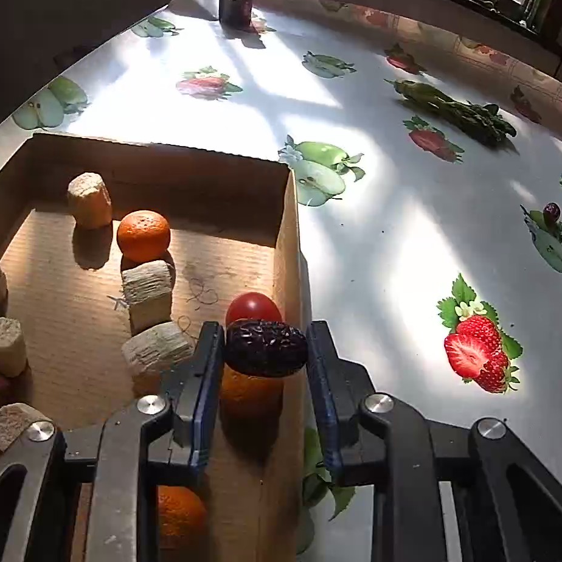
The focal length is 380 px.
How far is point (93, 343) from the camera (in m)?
0.178
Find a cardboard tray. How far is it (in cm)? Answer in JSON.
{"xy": [231, 210], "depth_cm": 25.9}
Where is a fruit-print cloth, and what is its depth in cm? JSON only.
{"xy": [390, 235], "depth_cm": 27.2}
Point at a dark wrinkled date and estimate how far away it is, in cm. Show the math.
Location: (261, 347)
Edge pixels: (264, 376), (268, 321)
Span in the image = √((268 - 264)² + (376 - 321)²) = 55 px
Real span ≈ 1.7 cm
Depth = focal length × real span / span in the image = 380 × 1.7 / 55 = 11.7 cm
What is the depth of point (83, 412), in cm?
15.3
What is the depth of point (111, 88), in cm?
35.7
